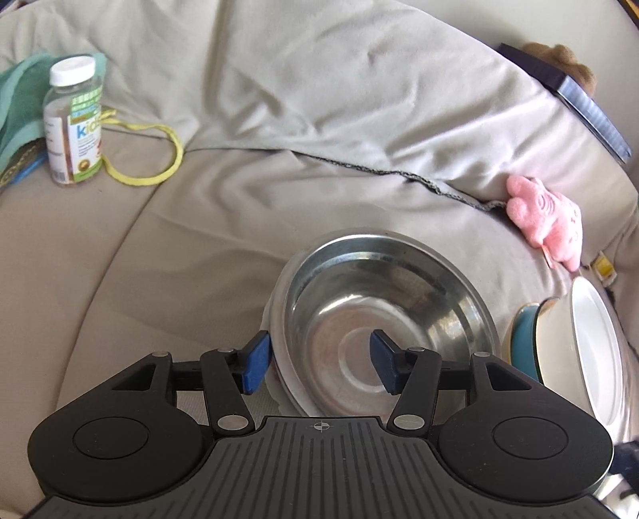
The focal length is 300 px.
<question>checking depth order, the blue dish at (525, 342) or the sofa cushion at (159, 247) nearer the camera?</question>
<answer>the blue dish</answer>
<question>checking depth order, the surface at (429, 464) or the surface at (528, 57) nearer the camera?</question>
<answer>the surface at (429, 464)</answer>
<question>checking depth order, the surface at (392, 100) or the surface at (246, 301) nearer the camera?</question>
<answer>the surface at (246, 301)</answer>
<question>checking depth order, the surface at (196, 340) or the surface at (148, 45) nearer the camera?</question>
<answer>the surface at (196, 340)</answer>
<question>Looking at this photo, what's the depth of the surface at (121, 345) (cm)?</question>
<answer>about 20.4 centimeters</answer>
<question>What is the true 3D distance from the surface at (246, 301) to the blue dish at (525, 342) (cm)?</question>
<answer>about 24.6 centimeters</answer>
